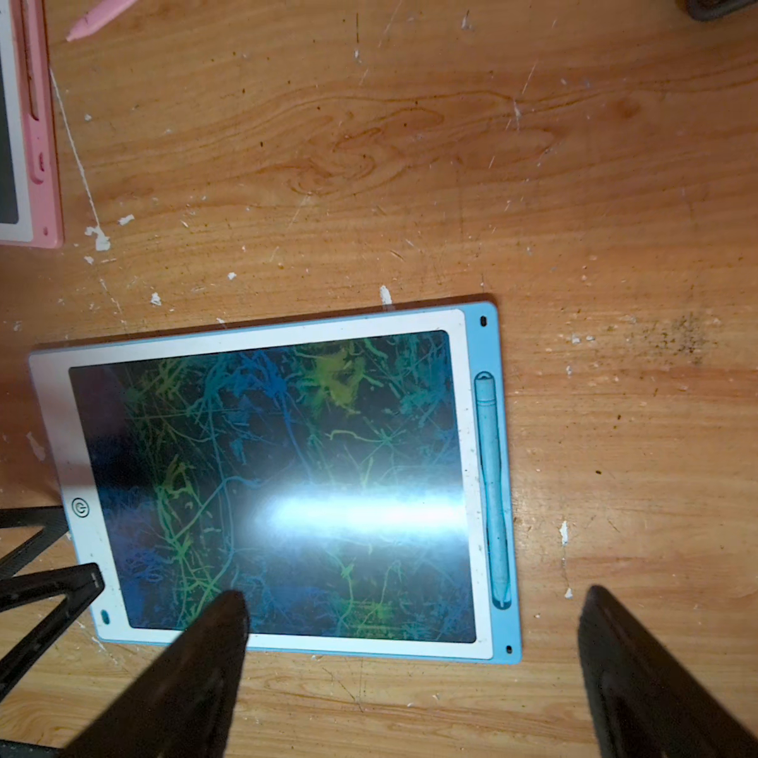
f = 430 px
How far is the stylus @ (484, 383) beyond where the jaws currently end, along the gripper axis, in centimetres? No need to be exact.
About 13 centimetres.
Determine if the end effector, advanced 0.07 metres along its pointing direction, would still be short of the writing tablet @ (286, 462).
Yes.
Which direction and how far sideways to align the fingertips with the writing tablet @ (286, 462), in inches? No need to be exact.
3 inches left.
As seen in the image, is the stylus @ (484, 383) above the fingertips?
Yes.
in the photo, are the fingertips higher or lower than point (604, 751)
Higher.
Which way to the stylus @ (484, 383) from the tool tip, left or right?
Right.
